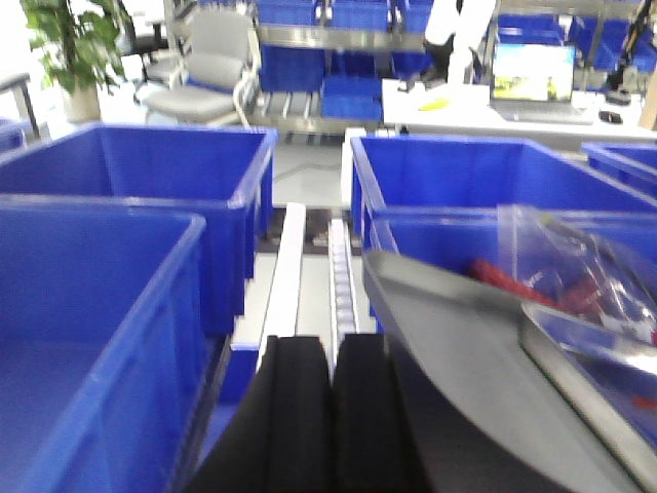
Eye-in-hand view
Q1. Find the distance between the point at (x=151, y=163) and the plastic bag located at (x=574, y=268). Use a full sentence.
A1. A string stretched from the point at (x=151, y=163) to the plastic bag located at (x=574, y=268) would measure 27.8 inches.

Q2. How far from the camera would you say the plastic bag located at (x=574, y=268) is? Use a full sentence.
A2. The plastic bag located at (x=574, y=268) appears at a camera distance of 20.3 inches.

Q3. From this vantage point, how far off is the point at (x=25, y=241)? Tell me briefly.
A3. The camera depth at the point at (x=25, y=241) is 20.4 inches.

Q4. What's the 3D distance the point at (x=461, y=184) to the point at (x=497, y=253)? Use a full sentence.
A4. Between the point at (x=461, y=184) and the point at (x=497, y=253), the distance is 15.6 inches.

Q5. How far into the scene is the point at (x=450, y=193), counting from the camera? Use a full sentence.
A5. The point at (x=450, y=193) appears at a camera distance of 37.9 inches.

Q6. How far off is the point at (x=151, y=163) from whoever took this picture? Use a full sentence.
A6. The z-distance from the camera to the point at (x=151, y=163) is 36.0 inches.

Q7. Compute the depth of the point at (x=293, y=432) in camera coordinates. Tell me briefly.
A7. The camera depth at the point at (x=293, y=432) is 3.4 inches.

